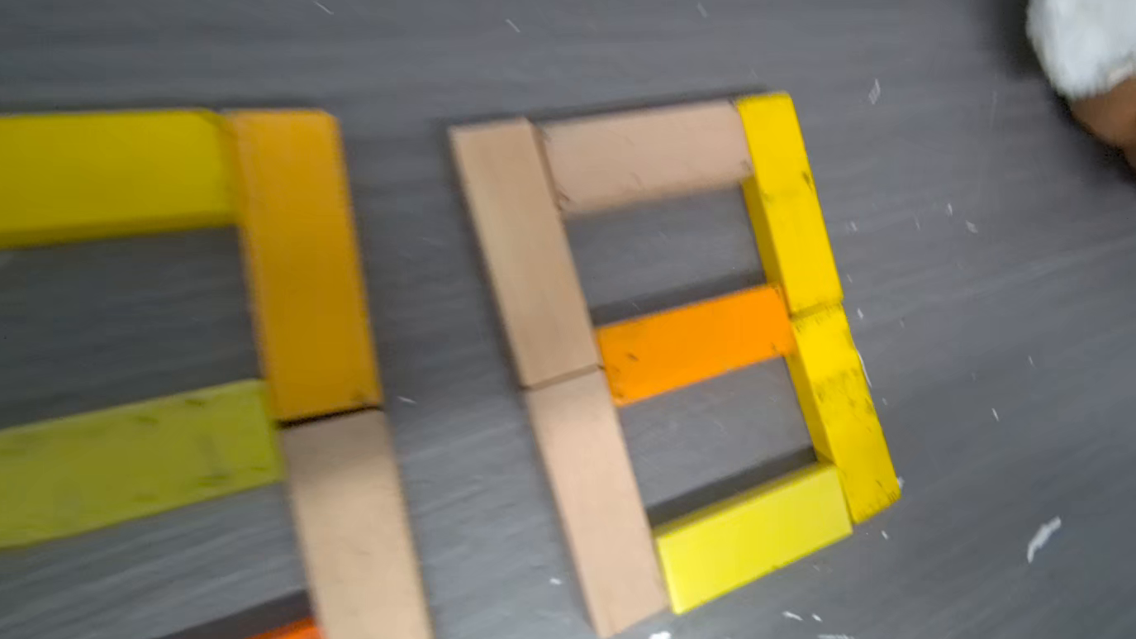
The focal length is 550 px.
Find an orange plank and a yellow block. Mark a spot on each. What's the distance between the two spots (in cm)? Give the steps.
Orange plank: pixel (686, 345), depth ≈ 22.5 cm
Yellow block: pixel (780, 521), depth ≈ 23.4 cm
Difference across the image ≈ 8.0 cm
Depth difference = 23.4 - 22.5 = 0.9 cm
Total distance = √(difference across the image² + depth difference²) = √(8.0² + 0.9²) = 8.1 cm
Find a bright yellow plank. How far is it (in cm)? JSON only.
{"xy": [15, 500], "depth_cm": 14.5}
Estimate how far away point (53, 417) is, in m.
0.160
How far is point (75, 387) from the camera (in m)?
0.162
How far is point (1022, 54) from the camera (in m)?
0.341
